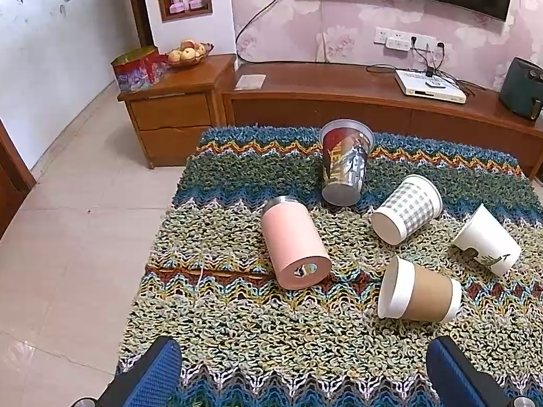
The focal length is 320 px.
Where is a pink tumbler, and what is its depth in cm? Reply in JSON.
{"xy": [295, 242], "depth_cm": 33.4}
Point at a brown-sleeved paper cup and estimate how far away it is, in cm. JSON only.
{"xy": [420, 291], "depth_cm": 30.6}
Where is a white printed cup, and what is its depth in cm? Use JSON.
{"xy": [487, 240], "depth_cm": 34.4}
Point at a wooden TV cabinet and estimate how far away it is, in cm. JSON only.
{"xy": [382, 109], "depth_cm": 124.3}
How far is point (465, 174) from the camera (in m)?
0.483
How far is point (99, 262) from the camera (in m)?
1.237
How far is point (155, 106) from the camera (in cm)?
113.8
